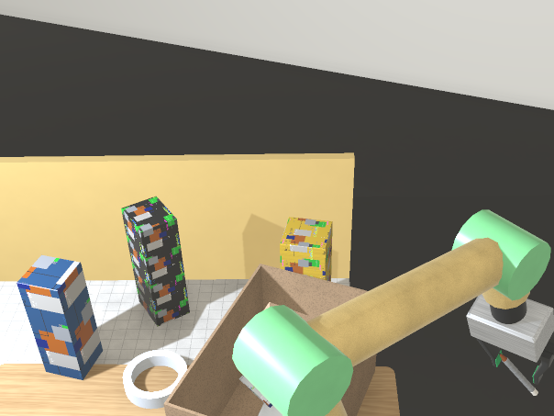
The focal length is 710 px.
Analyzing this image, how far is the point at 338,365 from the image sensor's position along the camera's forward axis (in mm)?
595

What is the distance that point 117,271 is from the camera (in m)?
1.506

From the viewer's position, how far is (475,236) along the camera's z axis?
2.553 ft

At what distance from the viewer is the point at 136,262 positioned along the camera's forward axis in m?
1.235

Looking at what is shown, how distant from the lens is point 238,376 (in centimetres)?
113.9

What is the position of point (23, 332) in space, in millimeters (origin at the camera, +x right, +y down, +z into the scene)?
(-447, 220, 1263)

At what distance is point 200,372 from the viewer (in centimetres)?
98.9

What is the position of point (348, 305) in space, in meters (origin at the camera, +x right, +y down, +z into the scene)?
(0.066, 0.090, 0.656)

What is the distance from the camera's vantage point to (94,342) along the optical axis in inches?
46.71

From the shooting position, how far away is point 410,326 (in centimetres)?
67.2

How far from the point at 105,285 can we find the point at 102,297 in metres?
0.033

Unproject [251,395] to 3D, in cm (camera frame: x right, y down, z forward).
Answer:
(-4.0, 29.8, 112.7)

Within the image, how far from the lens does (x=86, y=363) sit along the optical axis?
1.170 metres

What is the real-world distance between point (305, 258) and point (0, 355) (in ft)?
1.806
